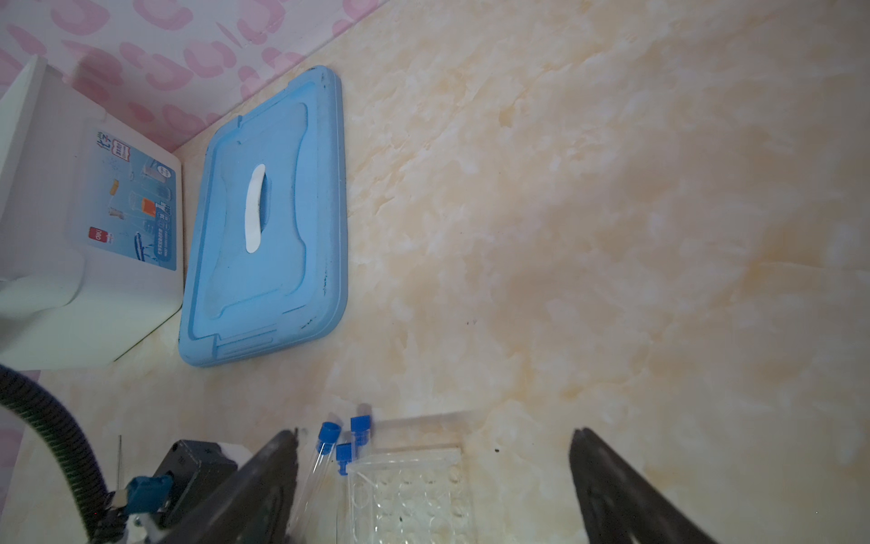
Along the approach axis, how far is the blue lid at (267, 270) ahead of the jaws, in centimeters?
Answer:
24.0
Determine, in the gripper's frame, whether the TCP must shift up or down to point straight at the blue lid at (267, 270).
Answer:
down
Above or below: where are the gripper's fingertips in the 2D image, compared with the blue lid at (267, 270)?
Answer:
below
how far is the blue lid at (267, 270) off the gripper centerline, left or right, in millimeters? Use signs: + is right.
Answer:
-177
